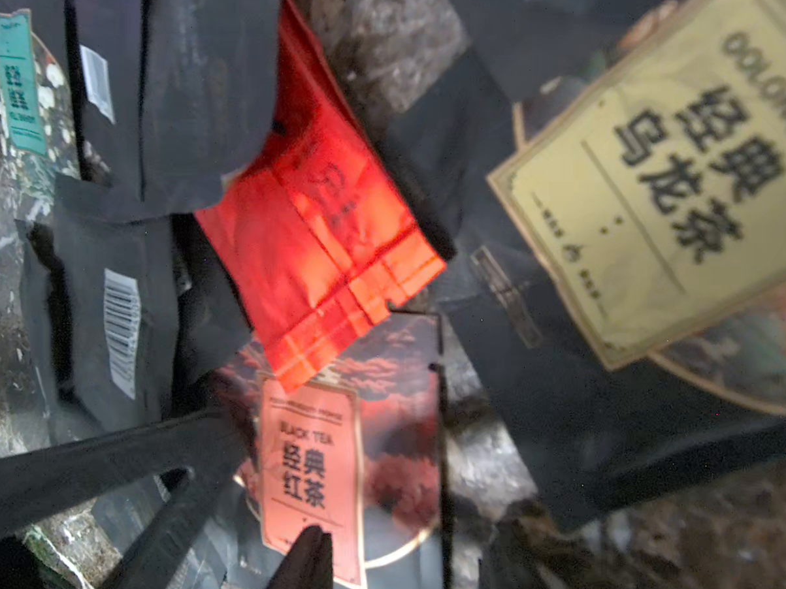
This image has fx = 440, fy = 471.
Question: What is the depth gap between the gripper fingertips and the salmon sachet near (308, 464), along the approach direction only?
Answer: About 2.8 cm, forward only.

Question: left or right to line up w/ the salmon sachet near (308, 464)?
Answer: Confirmed: left.

